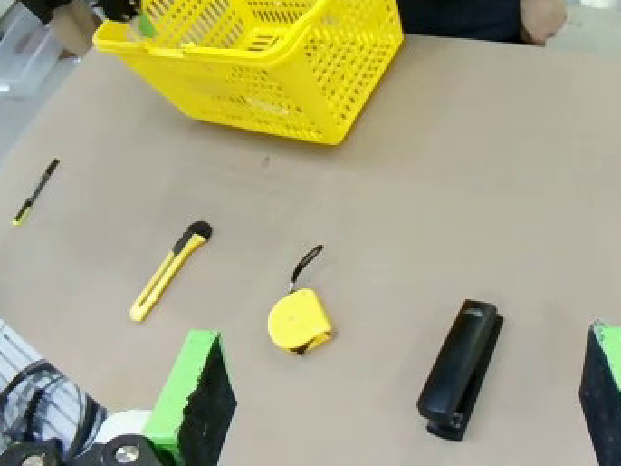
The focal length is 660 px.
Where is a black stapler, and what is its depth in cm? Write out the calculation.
Position in the image: (453, 387)
Endpoints: (437, 360), (482, 376)
Span in pixels = √((482 - 437)² + (376 - 360)²) = 48 px
Real span ≈ 4.0 cm
Distance from the camera = focal length × real span / span in pixels = 660 × 4.0 / 48 = 55.0 cm
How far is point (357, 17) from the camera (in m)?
0.73
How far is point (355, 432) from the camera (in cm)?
55.2
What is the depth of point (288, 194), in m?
0.76
